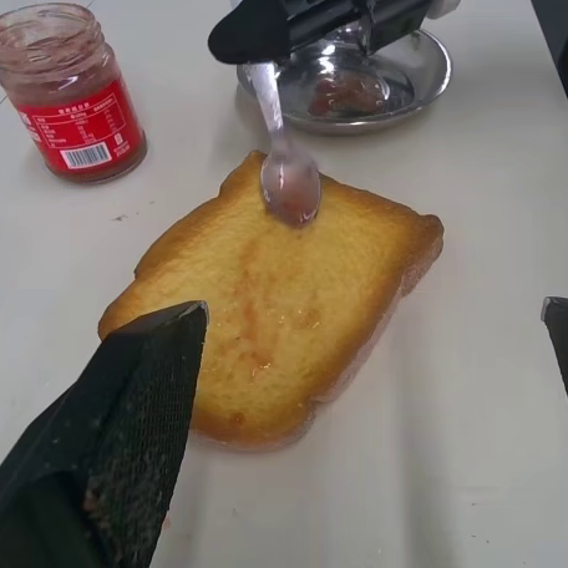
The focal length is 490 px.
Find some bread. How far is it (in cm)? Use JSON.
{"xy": [302, 300], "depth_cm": 19.9}
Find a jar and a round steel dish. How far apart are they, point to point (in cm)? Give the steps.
Jar: pixel (60, 79), depth: about 22.8 cm
Round steel dish: pixel (338, 91), depth: about 32.2 cm
Offset across the image: about 13.3 cm
Depth offset = 32.2 - 22.8 = 9.4 cm
Straight-line distance = sqrt(offset across the image^2 + depth offset^2) = sqrt(13.3^2 + 9.4^2) = 16.3 cm
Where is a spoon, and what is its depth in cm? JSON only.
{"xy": [290, 176], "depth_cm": 22.3}
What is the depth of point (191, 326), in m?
0.094
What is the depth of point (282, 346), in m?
0.187
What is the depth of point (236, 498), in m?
0.170
